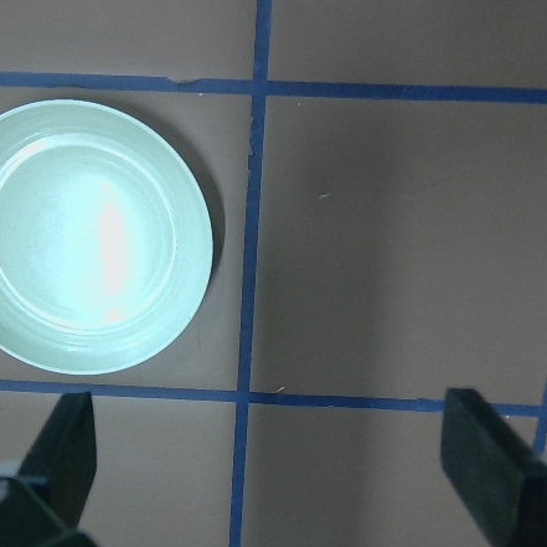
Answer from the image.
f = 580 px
[request] How big is the sideways gap from the hand to the pale mint plate at (73,236), and which way? Give it in centimeters.
[reply] 12.9 left
[request] Tell me the along-axis distance from the gripper's tips to the pale mint plate at (73,236). Give it in centimeters.
[reply] 26.7
